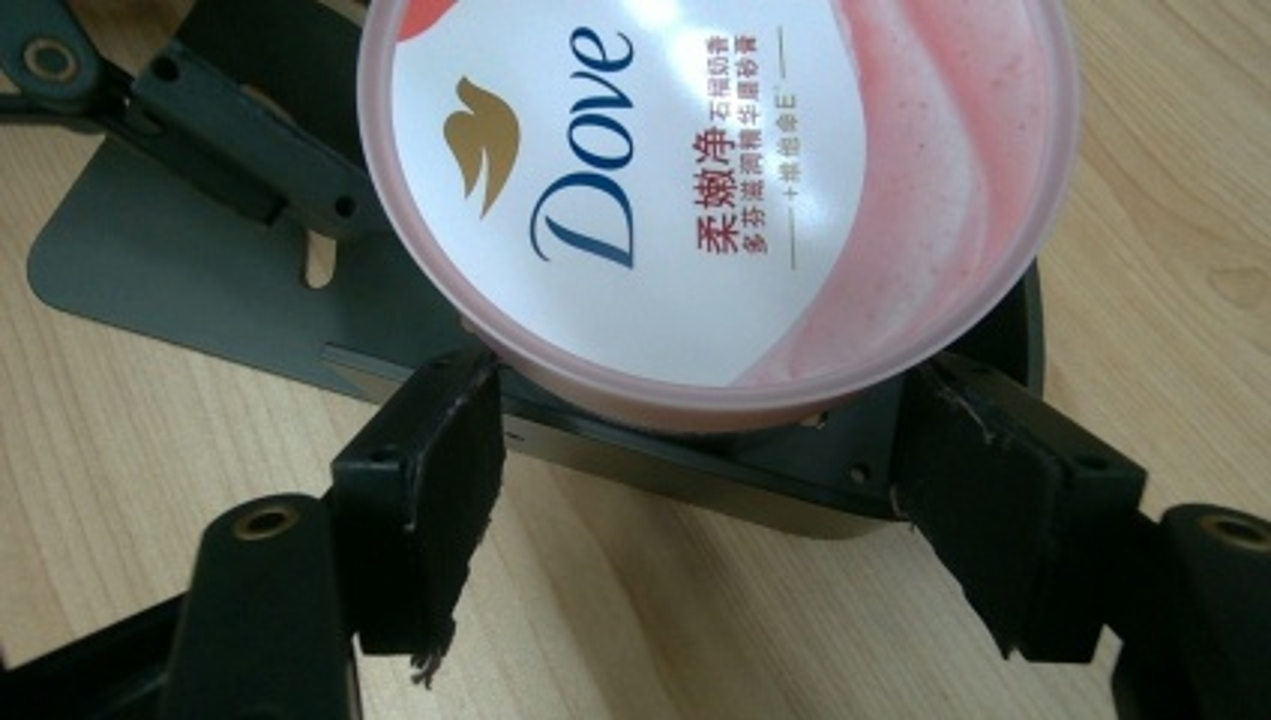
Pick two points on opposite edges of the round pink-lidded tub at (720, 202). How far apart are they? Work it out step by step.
True size ≈ 8.4 cm
Edge pixels: (394, 216), (1053, 216)
Size in pixels = 1053 − 394 = 659 px
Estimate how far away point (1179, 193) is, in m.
0.171
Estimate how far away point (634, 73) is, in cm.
7.6
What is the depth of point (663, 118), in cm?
7.4
